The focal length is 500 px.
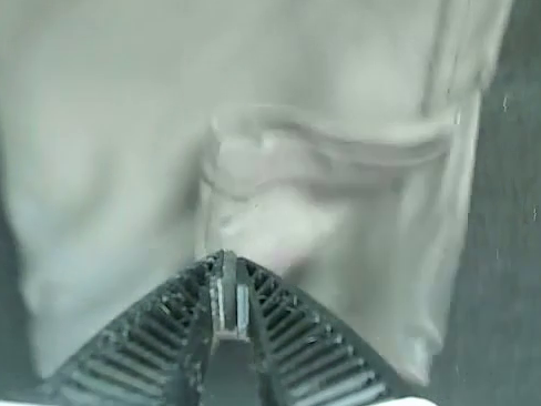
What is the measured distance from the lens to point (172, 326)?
0.325 feet

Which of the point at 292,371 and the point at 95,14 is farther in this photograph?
the point at 95,14

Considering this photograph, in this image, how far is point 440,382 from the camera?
241 mm

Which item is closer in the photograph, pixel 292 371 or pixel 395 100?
pixel 292 371

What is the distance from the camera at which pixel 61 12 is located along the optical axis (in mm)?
164

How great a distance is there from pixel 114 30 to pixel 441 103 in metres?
0.114

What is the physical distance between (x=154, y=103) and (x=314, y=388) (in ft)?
0.393

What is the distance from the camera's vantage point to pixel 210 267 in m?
0.121

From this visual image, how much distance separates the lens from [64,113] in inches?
6.80

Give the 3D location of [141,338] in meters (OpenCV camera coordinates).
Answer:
(-0.024, 0.026, 0.095)

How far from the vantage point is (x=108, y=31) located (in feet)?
0.545

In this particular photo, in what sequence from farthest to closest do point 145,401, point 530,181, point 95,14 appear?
point 530,181 > point 95,14 > point 145,401

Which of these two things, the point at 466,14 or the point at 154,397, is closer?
the point at 154,397

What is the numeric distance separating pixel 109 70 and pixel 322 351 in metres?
0.124

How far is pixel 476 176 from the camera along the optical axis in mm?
205

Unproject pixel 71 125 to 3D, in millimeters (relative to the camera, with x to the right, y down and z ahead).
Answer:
(-70, -27, 174)

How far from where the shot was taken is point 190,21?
0.545 ft

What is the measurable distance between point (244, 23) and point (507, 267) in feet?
0.496

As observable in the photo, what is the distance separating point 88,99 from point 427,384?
0.194m

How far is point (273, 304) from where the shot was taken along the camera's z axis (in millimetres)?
107

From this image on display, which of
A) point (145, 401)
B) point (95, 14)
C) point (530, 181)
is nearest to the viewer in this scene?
point (145, 401)

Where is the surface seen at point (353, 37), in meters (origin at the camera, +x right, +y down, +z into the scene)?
(0.028, -0.055, 0.169)

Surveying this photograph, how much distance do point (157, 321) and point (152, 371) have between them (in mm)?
14
